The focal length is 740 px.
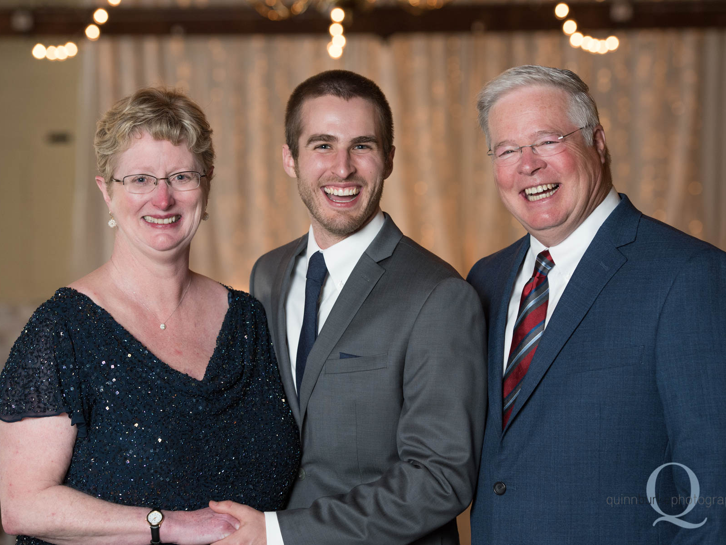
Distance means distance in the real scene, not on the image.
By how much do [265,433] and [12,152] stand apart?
7.95 meters

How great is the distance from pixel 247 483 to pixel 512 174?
1.16 m

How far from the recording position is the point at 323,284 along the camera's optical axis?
2.32 m

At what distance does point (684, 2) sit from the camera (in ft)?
25.9

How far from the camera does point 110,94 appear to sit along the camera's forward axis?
325 inches

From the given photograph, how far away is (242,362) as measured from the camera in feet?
7.12

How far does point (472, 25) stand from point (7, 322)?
18.3 ft

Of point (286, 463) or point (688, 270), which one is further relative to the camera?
point (286, 463)

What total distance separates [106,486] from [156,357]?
35cm

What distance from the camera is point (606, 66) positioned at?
8.26 m

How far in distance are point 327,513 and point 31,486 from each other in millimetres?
752

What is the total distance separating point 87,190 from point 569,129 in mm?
7250

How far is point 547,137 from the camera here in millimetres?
2095

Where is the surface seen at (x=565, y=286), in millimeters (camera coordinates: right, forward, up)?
(549, 1997, -39)

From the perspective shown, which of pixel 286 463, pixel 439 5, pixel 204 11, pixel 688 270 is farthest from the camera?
pixel 204 11

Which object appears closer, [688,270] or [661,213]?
[688,270]

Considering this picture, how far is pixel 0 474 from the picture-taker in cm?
189

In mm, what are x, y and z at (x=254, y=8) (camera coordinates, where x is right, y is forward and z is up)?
(-1171, 7982, 2850)

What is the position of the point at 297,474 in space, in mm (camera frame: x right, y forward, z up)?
(-196, 2212, -604)

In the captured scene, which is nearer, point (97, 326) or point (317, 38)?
point (97, 326)

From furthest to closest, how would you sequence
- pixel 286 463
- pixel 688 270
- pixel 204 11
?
pixel 204 11 → pixel 286 463 → pixel 688 270

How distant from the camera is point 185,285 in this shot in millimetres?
2266

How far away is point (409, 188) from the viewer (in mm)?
8407
